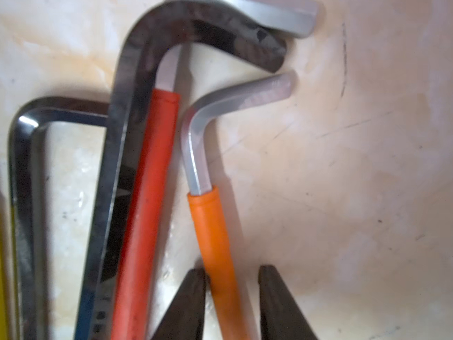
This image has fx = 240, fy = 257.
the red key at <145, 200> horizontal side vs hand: left
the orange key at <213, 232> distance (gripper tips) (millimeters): 28
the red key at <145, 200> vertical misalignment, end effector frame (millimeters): 39 up
